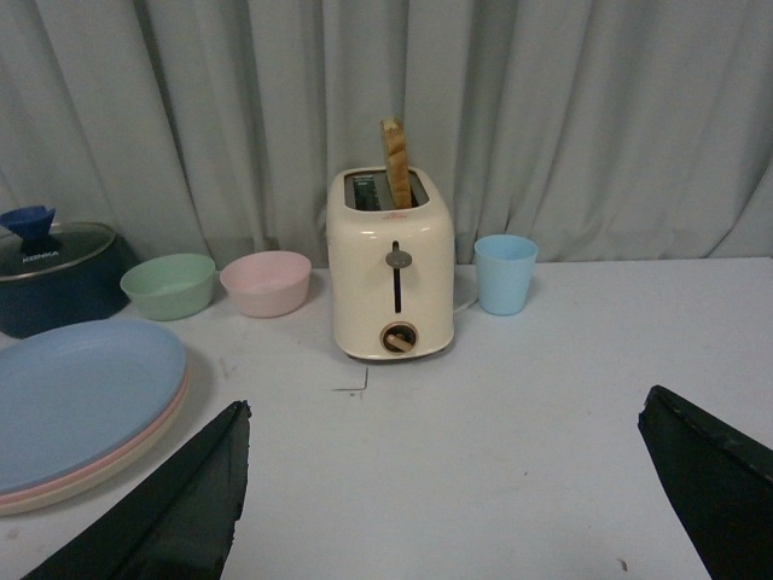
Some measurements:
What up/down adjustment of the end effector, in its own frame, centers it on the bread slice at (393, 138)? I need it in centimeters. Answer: down 3.8 cm
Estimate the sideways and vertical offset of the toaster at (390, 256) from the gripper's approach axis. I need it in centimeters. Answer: left 0.6 cm; down 12.0 cm
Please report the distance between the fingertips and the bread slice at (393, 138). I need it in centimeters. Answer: ~43.9 cm
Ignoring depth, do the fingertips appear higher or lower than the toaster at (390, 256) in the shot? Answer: lower
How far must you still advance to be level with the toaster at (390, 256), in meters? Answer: ~0.323 m
